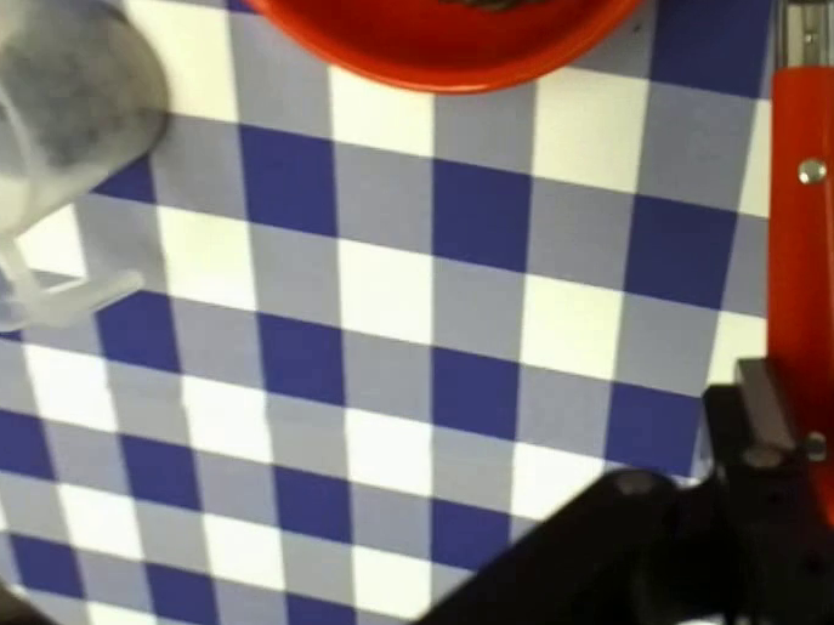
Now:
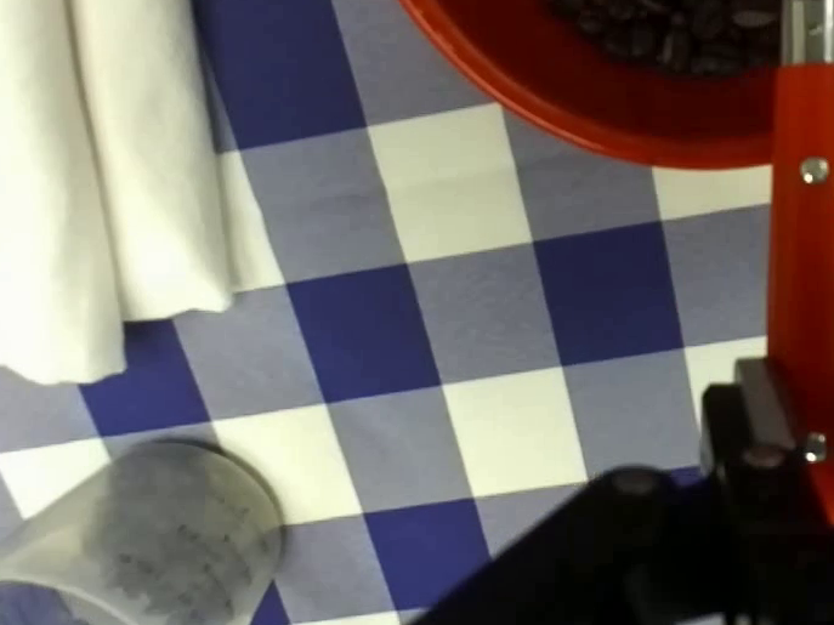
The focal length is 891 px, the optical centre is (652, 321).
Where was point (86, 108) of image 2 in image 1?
out of view
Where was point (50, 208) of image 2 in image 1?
out of view
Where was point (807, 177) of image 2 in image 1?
moved
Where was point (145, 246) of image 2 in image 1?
out of view
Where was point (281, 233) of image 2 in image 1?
out of view
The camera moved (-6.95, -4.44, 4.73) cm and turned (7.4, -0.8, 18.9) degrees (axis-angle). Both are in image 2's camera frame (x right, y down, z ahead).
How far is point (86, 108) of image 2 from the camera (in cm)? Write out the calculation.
Same point in image 1: out of view, so can't triangulate
Estimated depth ≈ 24.5 cm
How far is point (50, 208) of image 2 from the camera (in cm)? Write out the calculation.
Same point in image 1: out of view, so can't triangulate
Estimated depth ≈ 24.3 cm
